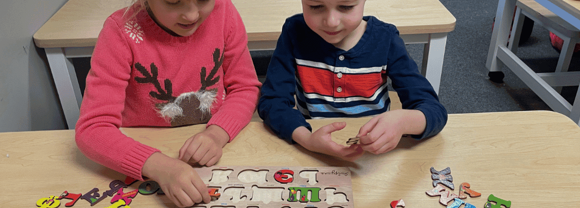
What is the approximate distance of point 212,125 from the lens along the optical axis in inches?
32.1

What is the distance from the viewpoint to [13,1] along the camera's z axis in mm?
1116

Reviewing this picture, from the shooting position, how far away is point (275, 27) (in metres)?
1.23

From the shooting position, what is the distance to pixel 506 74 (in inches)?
91.0

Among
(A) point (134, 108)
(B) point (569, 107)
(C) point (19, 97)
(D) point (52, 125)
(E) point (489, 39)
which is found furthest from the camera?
(E) point (489, 39)

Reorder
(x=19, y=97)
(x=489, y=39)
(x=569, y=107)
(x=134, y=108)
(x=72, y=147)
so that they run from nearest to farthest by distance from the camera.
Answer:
(x=72, y=147) → (x=134, y=108) → (x=19, y=97) → (x=569, y=107) → (x=489, y=39)

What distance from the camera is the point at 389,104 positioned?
106 centimetres

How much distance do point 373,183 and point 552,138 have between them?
350mm

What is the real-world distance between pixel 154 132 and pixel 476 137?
0.60 m

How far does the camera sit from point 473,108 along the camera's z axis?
2018 millimetres

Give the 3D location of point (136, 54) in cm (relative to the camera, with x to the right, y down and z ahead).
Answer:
(-30, -10, 84)

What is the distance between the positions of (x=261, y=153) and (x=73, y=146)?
0.35 meters

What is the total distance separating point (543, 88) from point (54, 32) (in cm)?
185

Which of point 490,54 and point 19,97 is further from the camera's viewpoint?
point 490,54

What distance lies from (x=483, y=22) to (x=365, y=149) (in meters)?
2.52

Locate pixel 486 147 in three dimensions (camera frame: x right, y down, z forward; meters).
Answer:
(0.34, 0.08, 0.75)

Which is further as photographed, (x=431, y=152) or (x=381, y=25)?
(x=381, y=25)

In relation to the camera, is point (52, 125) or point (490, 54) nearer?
point (52, 125)

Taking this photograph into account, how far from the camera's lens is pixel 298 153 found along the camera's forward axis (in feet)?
2.49

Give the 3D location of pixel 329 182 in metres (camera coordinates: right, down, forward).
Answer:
(0.06, 0.12, 0.67)

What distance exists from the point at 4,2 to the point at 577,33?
2.09 meters

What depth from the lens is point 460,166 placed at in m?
0.70

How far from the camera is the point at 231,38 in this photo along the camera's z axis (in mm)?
955
